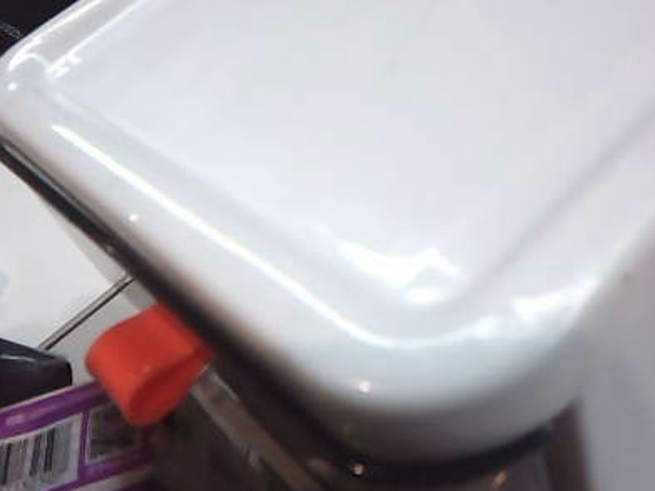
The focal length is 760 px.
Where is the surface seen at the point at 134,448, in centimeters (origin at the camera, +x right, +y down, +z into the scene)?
(-3.5, 3.7, 13.7)

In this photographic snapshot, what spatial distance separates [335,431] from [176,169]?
0.049 m

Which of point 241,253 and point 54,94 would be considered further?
point 54,94

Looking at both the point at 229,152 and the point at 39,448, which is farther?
the point at 39,448

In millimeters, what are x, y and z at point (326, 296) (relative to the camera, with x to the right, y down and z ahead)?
(0, 6, 84)

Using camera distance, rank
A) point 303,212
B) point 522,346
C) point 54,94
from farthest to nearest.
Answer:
point 54,94
point 303,212
point 522,346

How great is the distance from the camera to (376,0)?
12.6 centimetres

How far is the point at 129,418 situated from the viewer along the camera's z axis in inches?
4.87

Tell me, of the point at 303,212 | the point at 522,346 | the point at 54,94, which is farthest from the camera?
the point at 54,94

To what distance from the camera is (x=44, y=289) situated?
0.363 metres

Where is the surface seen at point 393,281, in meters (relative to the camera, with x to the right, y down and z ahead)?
(0.007, 0.004, 0.082)

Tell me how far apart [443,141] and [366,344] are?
32mm

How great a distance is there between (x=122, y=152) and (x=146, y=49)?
31 millimetres

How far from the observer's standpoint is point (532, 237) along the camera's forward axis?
0.081 m

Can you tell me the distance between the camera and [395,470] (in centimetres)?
8.0

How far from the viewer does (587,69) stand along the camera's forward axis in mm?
97

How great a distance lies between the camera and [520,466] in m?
0.082

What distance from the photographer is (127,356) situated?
0.127 m

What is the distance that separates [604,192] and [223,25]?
0.081 metres

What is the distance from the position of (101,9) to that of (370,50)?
0.071 metres

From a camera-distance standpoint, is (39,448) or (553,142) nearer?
(553,142)

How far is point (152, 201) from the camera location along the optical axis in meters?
0.107

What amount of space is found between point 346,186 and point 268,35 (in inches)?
1.82
